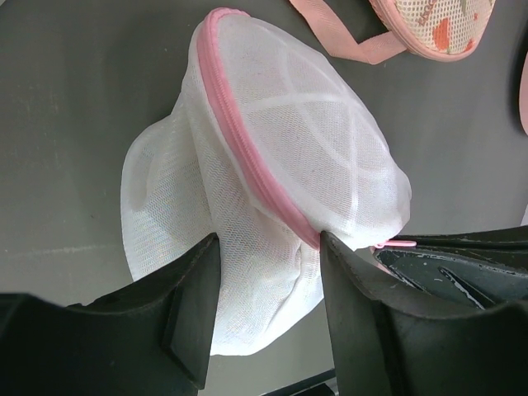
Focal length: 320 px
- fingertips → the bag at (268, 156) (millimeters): 41
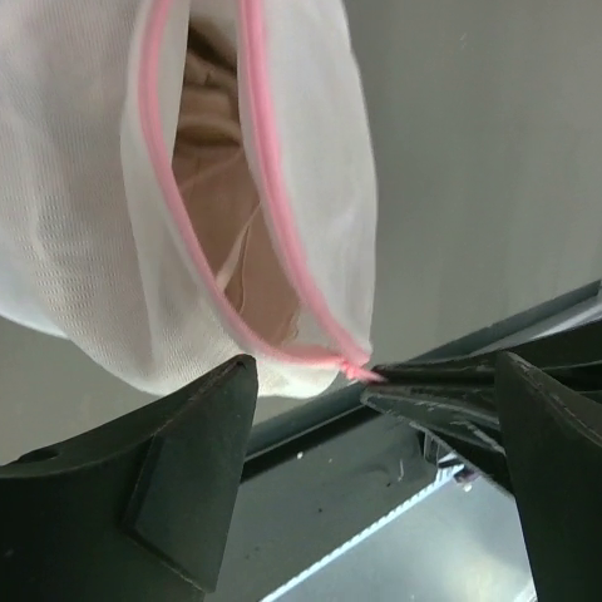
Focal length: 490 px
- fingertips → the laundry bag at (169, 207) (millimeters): 78
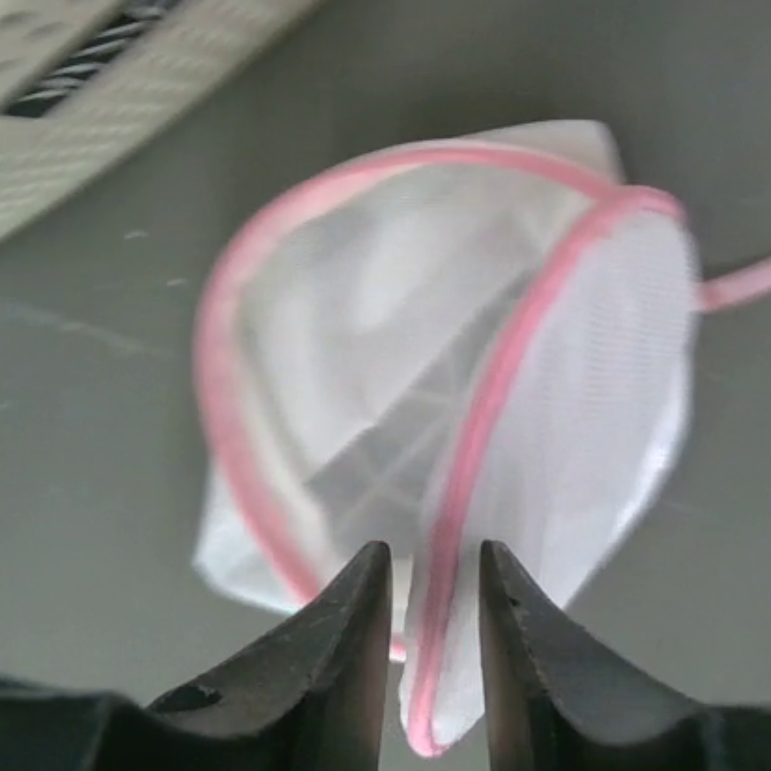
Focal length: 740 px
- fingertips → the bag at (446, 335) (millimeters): 98
